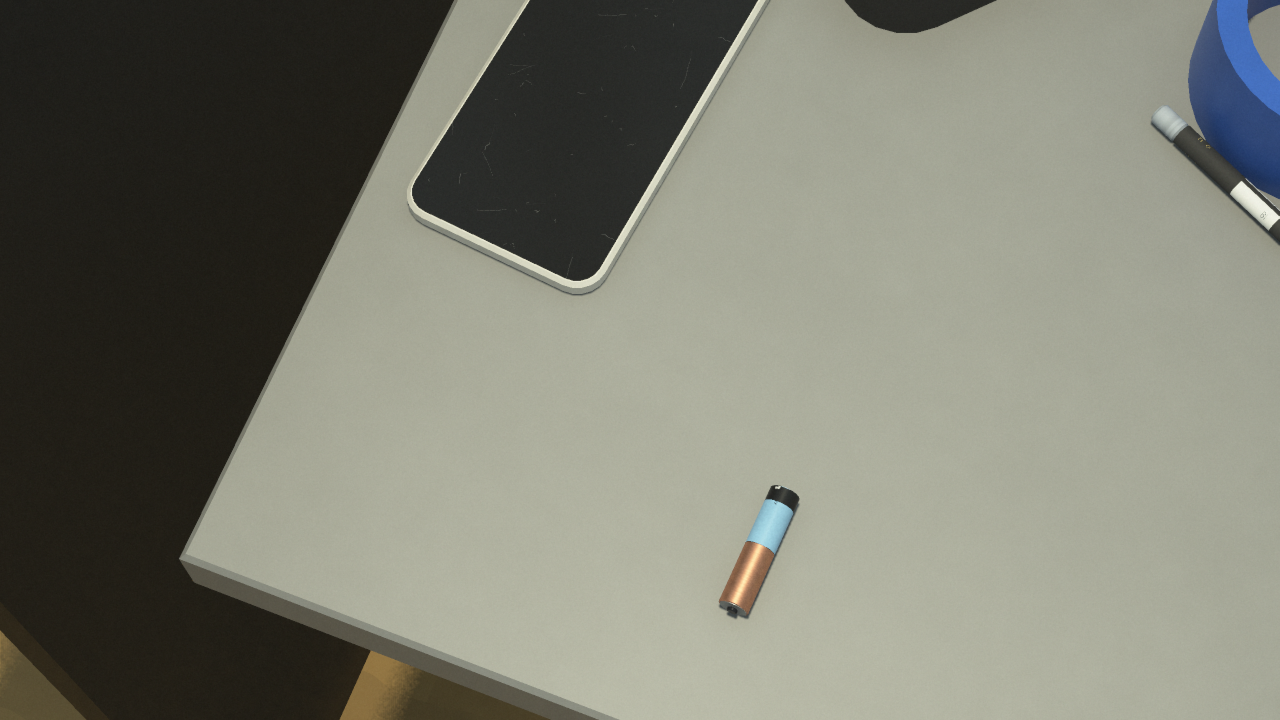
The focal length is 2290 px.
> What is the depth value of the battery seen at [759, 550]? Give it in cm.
74.8 centimetres
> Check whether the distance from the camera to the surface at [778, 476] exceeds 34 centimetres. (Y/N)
Y
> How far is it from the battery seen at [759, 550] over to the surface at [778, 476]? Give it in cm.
3.2 centimetres
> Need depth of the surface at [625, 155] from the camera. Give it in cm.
80.9 centimetres
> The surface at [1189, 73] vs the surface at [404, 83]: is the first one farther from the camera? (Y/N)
N
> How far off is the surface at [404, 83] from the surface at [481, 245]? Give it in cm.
40.7 centimetres
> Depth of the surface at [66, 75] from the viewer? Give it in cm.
80.5 centimetres
